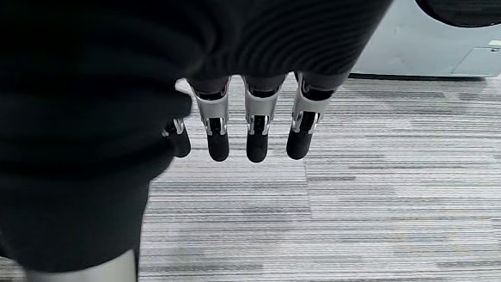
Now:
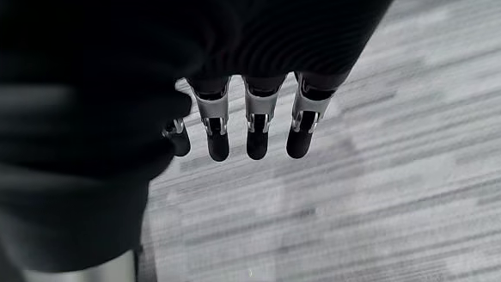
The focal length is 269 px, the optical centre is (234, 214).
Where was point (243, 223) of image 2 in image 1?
[187, 262]
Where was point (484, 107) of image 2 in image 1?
[424, 211]
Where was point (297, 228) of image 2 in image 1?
[241, 280]
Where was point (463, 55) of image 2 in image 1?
[415, 163]
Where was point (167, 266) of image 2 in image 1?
out of view
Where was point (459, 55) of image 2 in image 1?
[411, 162]
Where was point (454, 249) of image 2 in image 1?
out of view
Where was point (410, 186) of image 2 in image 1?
[352, 265]
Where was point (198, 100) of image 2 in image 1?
on the gripper
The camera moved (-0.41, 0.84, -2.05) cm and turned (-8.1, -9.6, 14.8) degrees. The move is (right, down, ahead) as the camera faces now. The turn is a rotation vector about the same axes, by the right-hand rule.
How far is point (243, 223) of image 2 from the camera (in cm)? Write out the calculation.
Same point in image 1: (187, 262)
Lens distortion: small
Corrected for the turn = (187, 262) rotated by (8.1, 9.6, -14.8) degrees = (241, 228)
Parallax in y = 228 - 223 = 5 px, too small to triangulate
Depth by eye: about 64.5 cm
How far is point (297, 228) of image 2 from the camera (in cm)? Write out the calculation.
Same point in image 1: (241, 280)
Lens distortion: small
Corrected for the turn = (241, 280) rotated by (8.1, 9.6, -14.8) degrees = (298, 232)
Parallax in y = 232 - 228 = 4 px, too small to triangulate
Depth by eye: about 62.0 cm
